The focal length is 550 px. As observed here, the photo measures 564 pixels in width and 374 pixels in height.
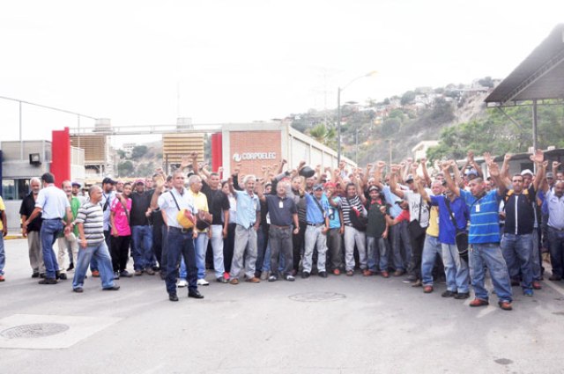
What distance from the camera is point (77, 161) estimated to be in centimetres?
3244

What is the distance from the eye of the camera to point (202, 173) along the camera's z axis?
1077 cm

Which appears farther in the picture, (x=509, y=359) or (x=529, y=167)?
(x=529, y=167)

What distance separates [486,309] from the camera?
24.3 ft

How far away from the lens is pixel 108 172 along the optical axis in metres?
46.9

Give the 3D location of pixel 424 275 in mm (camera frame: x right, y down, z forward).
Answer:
(2311, 1445, 8859)

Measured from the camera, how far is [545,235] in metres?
10.6

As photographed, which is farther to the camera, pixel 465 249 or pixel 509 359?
pixel 465 249

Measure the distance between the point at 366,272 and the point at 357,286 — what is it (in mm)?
1243

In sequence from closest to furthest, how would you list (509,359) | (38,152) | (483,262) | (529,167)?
(509,359)
(483,262)
(529,167)
(38,152)

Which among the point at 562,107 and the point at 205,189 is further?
the point at 562,107

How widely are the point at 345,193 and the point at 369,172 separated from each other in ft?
3.81

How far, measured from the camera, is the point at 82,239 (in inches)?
363

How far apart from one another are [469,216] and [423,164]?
1542mm

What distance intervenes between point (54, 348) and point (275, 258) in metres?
5.08

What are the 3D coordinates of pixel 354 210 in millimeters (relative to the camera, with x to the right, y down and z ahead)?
(1438, 471, 10789)

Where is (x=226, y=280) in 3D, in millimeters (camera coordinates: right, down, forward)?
(-1014, 1720, 10047)

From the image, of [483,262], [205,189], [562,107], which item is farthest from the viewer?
[562,107]

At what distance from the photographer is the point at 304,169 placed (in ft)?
36.9

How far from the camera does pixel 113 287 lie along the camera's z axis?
30.7 ft

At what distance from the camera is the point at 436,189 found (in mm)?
8648

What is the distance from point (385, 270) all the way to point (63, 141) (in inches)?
976

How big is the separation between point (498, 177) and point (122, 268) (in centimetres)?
729
